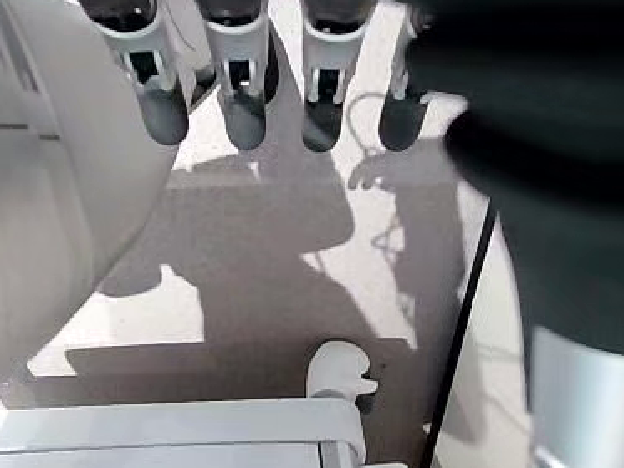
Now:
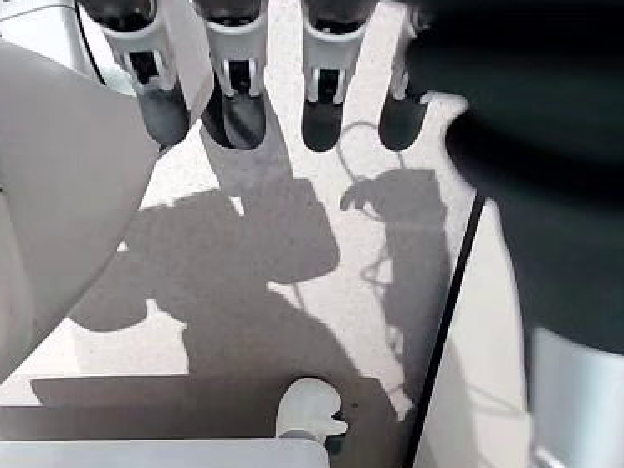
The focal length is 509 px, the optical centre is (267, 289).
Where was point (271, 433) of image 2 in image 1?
[303, 394]
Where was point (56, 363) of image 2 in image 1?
[88, 333]
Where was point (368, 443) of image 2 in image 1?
[398, 401]
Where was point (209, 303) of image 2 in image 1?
[236, 268]
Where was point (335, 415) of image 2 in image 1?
[364, 375]
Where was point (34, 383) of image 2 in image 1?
[68, 353]
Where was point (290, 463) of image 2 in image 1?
[323, 422]
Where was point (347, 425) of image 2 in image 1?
[376, 384]
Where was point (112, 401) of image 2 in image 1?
[144, 369]
